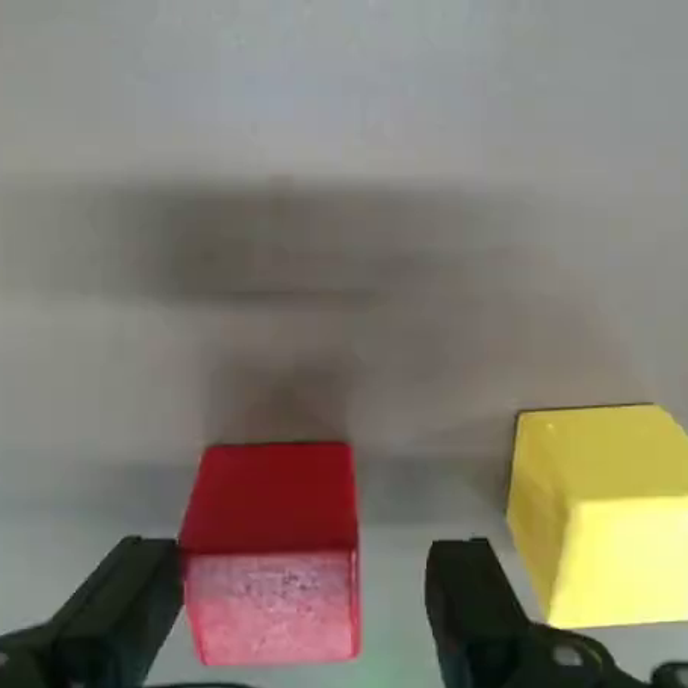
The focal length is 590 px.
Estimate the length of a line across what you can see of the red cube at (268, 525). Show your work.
Real size ≈ 6.4 cm
Edges: (266, 445), (273, 663)
Apparent size = √((273 - 266)² + (663 - 445)²) = 218 px
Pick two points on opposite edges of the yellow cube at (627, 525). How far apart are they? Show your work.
Real size ≈ 6.5 cm
Edges: (621, 407), (633, 622)
Apparent size = √((633 - 621)² + (622 - 407)²) = 215 px
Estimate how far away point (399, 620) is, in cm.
23.7
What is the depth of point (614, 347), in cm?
18.6
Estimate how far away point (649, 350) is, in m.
0.19
